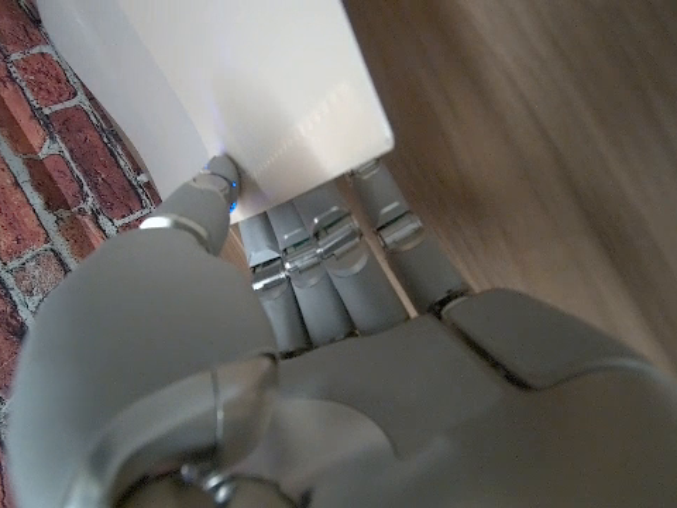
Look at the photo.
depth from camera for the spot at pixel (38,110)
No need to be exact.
42 centimetres
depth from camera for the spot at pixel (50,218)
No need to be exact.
39 centimetres
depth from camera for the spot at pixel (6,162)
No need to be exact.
38 centimetres
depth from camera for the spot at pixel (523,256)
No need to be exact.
16 centimetres
